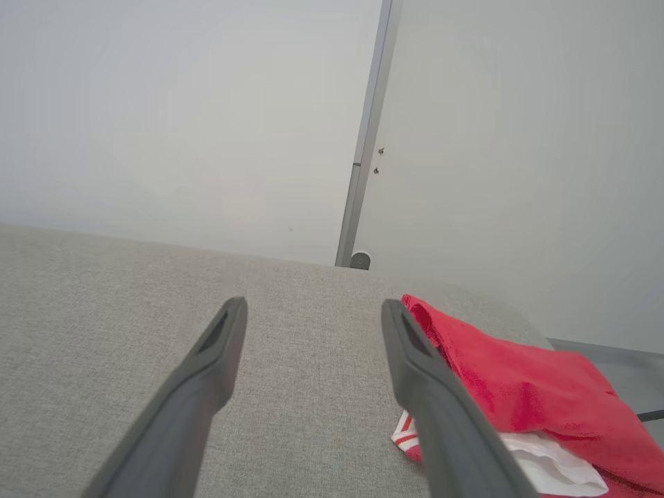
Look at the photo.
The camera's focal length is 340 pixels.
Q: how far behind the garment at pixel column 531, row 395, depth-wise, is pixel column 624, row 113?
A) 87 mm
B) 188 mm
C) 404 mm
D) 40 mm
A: C
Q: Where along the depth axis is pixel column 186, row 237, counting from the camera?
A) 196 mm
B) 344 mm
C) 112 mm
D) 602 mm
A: D
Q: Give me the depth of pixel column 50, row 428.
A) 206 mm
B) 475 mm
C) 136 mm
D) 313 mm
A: A
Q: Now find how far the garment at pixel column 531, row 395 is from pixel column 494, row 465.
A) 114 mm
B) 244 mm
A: B
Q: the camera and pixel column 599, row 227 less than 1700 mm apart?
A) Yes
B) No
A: A
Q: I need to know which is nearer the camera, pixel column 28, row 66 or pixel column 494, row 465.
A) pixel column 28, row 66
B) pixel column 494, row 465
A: B
